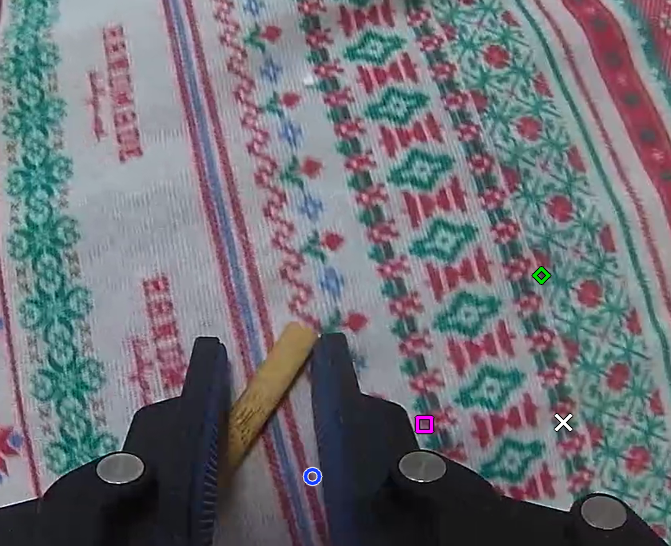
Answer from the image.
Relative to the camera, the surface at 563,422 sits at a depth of 4 inches.
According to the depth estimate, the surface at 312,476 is 4 inches from the camera.
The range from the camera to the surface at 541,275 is 5 inches.
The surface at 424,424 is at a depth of 4 inches.
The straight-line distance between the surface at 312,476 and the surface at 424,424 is 1 inch.
